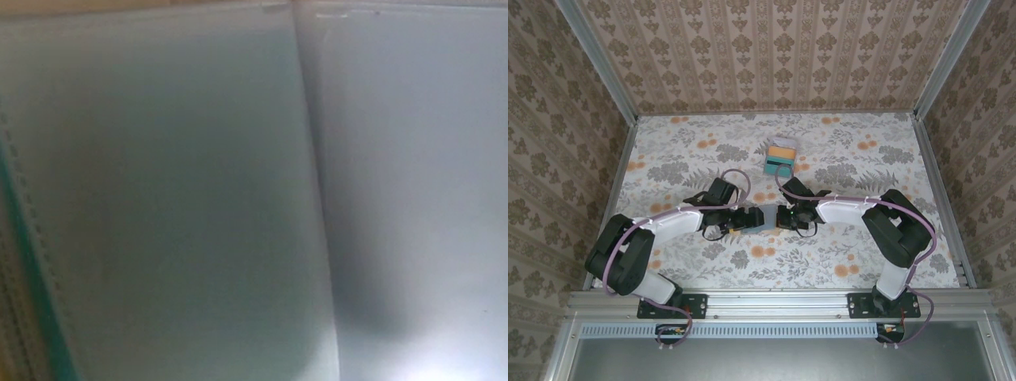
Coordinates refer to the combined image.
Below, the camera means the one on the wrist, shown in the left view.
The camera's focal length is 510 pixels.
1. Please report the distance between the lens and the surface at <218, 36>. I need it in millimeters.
Roughly 91 millimeters.
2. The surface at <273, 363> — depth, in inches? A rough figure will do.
Roughly 4 inches.
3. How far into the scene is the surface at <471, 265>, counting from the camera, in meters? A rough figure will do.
Roughly 0.11 meters.
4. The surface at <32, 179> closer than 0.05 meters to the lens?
No.
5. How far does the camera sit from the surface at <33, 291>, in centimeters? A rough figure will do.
Roughly 9 centimeters.
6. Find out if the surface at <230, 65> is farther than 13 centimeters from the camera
No.
